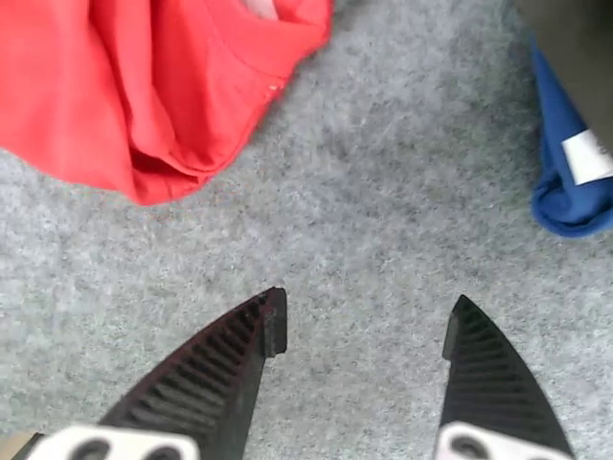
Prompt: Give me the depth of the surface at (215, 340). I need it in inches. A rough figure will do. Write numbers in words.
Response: Four inches

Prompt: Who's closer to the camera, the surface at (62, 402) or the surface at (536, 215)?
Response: The surface at (536, 215)

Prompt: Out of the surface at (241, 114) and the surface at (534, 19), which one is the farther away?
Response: The surface at (241, 114)

